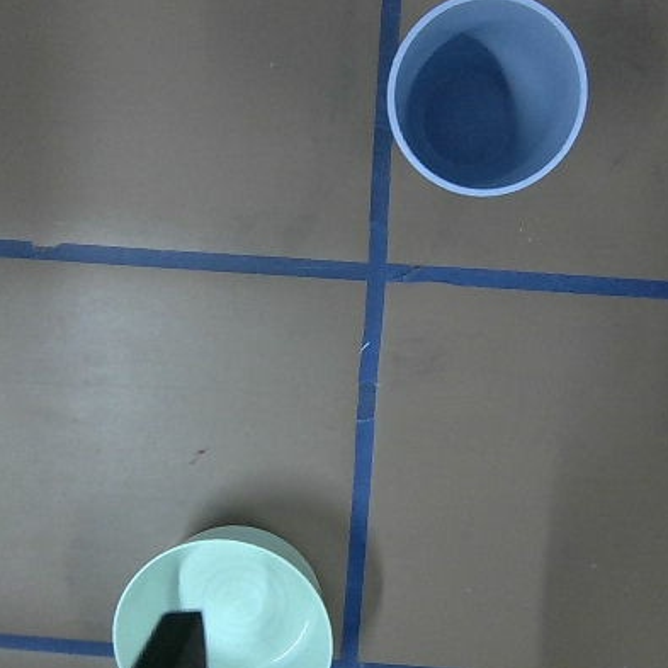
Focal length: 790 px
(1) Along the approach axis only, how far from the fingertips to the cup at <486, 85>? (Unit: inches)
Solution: About 10.5 inches.
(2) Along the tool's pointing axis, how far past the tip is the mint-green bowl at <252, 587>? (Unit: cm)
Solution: About 29.5 centimeters.
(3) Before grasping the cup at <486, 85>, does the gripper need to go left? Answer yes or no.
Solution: no
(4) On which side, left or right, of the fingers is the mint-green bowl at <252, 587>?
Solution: Left, as far as I can tell.
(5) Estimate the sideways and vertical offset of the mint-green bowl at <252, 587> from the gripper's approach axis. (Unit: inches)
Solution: Move the gripper 3.5 inches to the left and 4.8 inches down.
